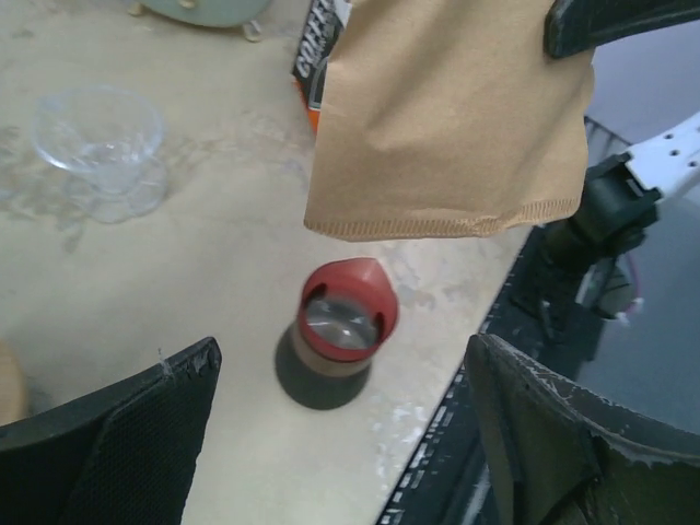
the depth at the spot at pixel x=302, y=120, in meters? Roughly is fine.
0.60 m
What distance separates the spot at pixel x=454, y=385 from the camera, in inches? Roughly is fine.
18 in
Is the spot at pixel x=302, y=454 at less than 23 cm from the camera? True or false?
False
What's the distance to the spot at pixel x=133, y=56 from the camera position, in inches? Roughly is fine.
23 in
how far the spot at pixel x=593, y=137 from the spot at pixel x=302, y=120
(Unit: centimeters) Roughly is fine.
45 cm
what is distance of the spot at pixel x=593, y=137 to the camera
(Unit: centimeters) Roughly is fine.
71 cm
